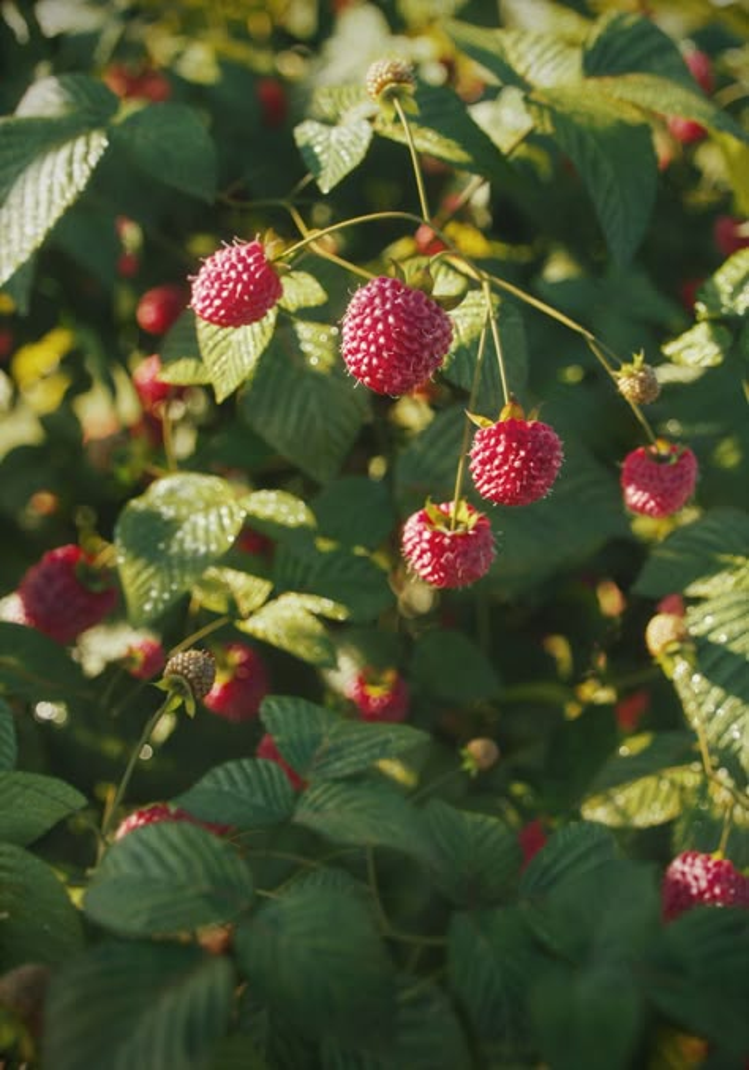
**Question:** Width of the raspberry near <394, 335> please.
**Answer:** 2.0 centimeters

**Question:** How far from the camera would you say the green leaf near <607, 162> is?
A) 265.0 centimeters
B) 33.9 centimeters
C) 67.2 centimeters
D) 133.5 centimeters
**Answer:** B) 33.9 centimeters

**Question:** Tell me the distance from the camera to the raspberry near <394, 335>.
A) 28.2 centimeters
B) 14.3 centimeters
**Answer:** A) 28.2 centimeters

